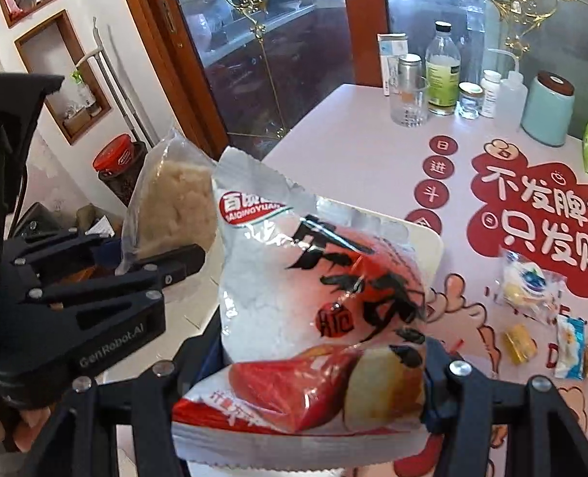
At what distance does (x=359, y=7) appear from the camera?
491mm

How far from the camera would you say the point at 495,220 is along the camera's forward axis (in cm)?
34.8

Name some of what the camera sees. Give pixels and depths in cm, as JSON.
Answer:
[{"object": "pink table", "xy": [348, 126], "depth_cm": 54.7}]

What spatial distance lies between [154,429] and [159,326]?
0.210 ft

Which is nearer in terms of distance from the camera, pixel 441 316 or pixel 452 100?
pixel 441 316

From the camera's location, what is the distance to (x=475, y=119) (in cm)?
49.4

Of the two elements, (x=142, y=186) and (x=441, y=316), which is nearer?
(x=142, y=186)

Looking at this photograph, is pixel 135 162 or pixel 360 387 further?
pixel 135 162

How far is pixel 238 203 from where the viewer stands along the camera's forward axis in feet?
0.31

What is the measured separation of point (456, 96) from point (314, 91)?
0.45 meters

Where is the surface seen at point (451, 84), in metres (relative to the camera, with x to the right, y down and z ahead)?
(0.300, -0.298, 0.458)

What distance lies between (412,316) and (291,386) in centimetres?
4.1

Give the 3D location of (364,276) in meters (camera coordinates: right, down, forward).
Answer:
(0.020, 0.011, 0.082)

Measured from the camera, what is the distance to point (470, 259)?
32.6 cm

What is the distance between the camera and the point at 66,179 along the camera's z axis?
42.79 inches

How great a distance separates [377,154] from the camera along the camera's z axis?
0.48 meters

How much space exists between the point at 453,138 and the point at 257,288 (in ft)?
1.72

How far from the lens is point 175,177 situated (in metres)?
0.16
